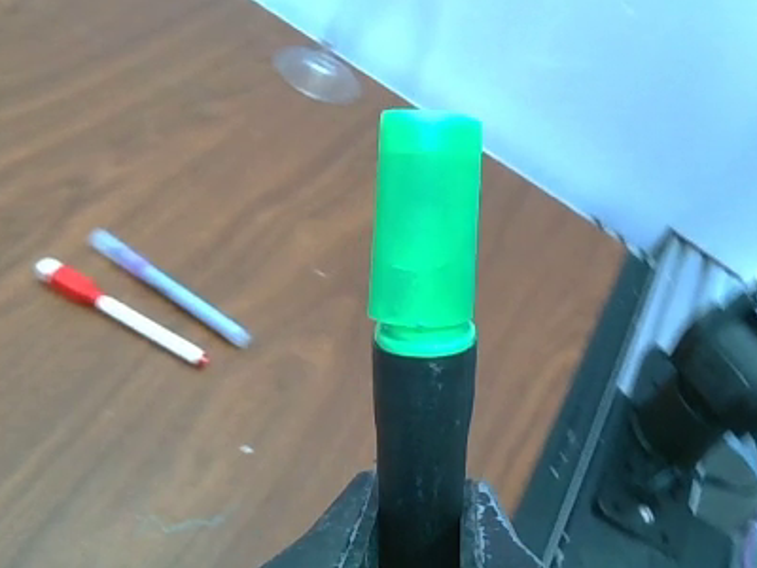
> In the camera image, the red cap @ column 74, row 284 is absent from which side of the green cap @ column 426, row 222: right or left?
(A) left (B) right
(B) right
> As the camera sees it, on which side, right or left, is the green cap @ column 426, row 222 free to be touched without a sideways swipe also catching the red cap @ column 74, row 284?
(A) left (B) right
(B) right
